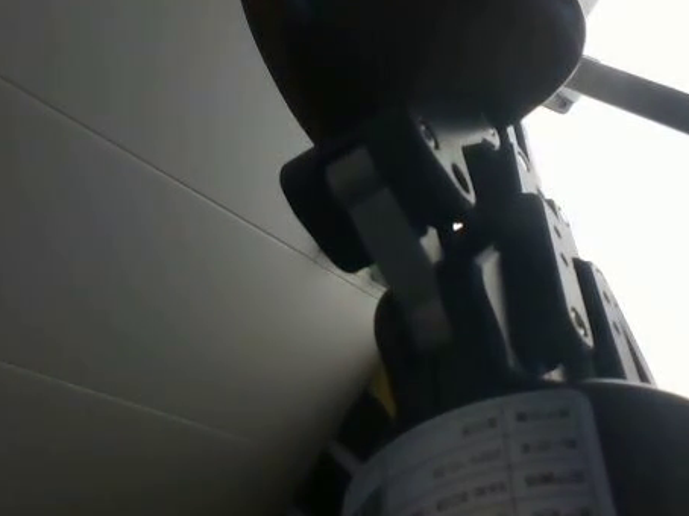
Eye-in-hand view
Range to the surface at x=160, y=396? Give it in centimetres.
About 173.1 centimetres.
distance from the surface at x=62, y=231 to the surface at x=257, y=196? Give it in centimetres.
About 36.7 centimetres.
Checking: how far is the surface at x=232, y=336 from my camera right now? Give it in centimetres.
About 179.1 centimetres.
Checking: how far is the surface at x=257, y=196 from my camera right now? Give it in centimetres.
About 171.4 centimetres.
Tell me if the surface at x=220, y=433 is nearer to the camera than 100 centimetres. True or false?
False.
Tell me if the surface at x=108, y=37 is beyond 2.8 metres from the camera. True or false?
False.
